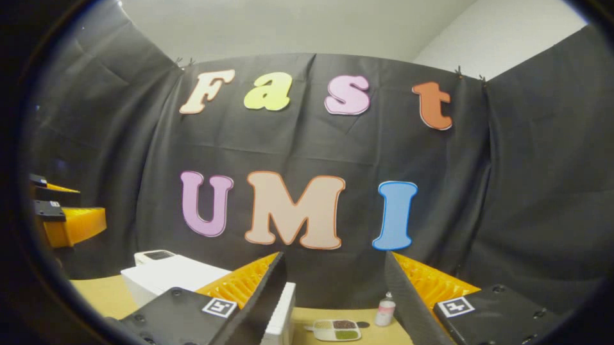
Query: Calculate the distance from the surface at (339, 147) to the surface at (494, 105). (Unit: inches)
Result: ~30.9 in
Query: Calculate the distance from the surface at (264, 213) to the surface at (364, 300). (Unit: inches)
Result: ~22.7 in
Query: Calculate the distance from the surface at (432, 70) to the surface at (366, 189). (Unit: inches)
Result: ~30.8 in
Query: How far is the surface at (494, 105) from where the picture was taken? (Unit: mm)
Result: ~597 mm
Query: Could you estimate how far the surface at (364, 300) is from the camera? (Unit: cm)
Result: ~66.8 cm
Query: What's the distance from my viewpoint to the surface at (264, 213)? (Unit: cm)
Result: ~76.6 cm
